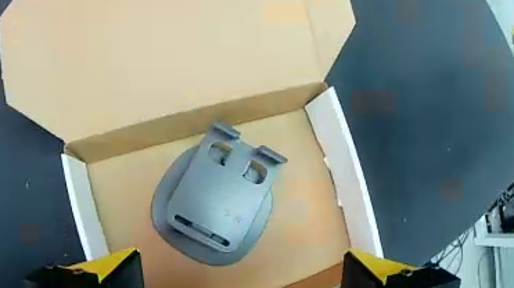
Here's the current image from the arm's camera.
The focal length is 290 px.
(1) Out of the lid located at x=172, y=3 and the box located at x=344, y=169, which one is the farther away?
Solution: the box
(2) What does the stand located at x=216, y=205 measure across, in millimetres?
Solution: 82 mm
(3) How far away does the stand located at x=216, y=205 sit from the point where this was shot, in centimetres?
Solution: 19.5 cm
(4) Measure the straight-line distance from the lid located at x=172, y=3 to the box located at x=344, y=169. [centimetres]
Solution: 16.9 cm
